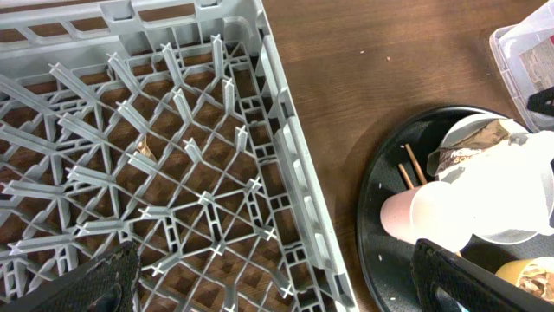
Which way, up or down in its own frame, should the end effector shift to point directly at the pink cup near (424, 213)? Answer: The gripper should go down.
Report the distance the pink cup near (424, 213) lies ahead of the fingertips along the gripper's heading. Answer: Around 17.3 centimeters to go.
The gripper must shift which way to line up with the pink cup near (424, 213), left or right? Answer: For the pink cup near (424, 213), it's right.
